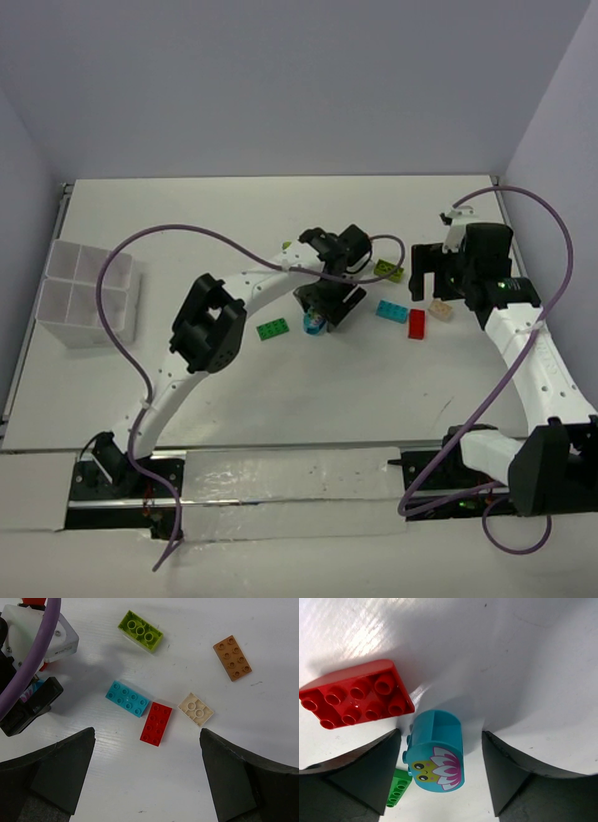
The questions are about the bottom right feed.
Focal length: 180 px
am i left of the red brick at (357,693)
No
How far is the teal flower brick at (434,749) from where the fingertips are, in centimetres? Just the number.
3.6
